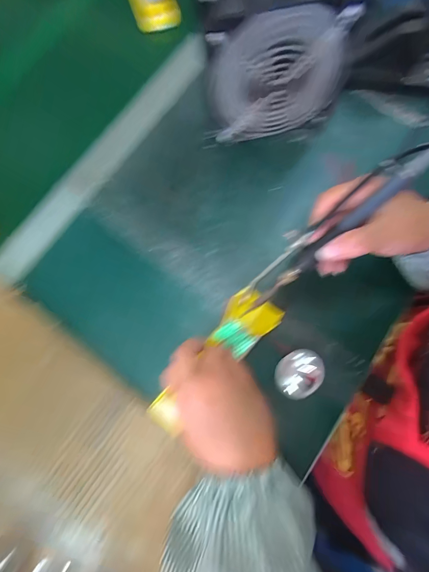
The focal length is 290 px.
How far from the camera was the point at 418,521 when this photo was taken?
19.2cm

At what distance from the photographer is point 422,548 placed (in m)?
0.187

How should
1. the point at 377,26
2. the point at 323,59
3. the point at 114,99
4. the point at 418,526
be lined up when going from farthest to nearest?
the point at 114,99 → the point at 377,26 → the point at 323,59 → the point at 418,526

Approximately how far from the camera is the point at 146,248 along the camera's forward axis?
1.199 feet

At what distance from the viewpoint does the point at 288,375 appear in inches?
11.63

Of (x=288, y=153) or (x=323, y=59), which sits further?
(x=288, y=153)

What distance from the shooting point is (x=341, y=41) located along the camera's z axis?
0.270 meters

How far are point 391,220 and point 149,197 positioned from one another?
0.275 metres

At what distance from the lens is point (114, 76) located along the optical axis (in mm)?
989

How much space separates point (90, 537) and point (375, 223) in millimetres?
393

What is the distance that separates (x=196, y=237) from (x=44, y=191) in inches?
54.60

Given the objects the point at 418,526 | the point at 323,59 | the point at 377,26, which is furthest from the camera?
the point at 377,26

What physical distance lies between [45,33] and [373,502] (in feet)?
4.350

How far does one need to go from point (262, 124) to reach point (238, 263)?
0.569 ft

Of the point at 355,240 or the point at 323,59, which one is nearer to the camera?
the point at 355,240

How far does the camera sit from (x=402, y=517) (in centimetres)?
20.5

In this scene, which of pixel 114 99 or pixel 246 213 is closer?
pixel 246 213

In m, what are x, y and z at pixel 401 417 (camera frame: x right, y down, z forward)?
(0.150, 0.104, 0.229)

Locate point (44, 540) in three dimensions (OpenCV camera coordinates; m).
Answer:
(-0.162, 0.244, 0.297)

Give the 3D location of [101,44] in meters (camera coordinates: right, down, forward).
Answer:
(-0.337, -0.728, 0.891)

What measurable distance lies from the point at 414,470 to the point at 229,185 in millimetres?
328

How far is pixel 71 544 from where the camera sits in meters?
0.297

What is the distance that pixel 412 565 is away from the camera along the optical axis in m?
0.193
